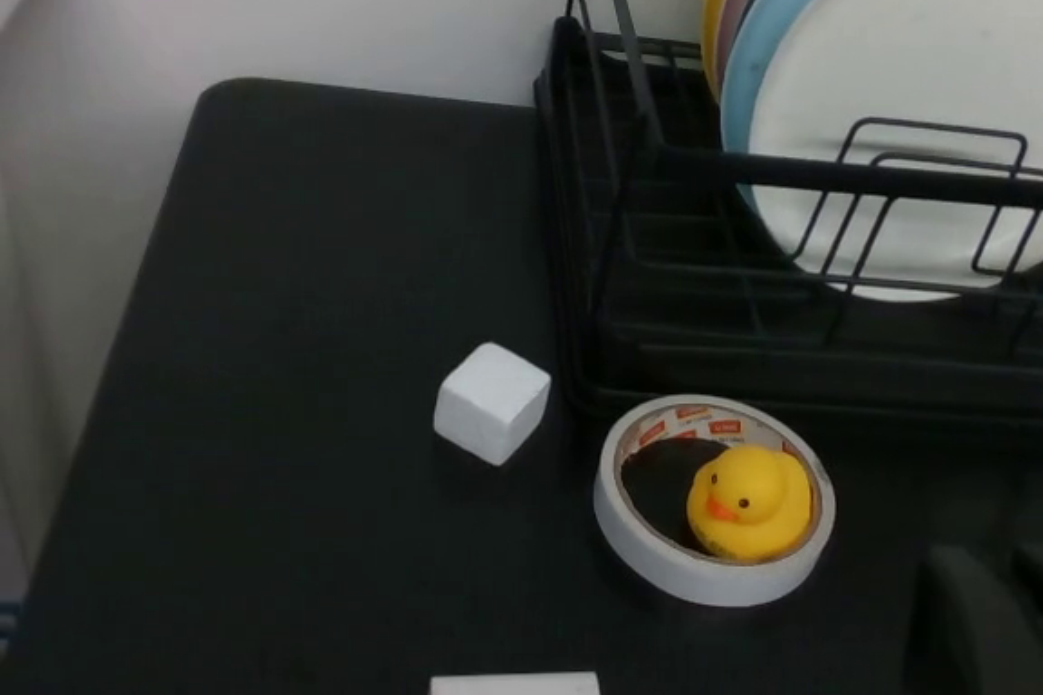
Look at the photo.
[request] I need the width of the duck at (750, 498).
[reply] 49 millimetres.
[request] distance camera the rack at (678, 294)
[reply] 546 millimetres.
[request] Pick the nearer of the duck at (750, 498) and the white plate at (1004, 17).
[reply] The duck.
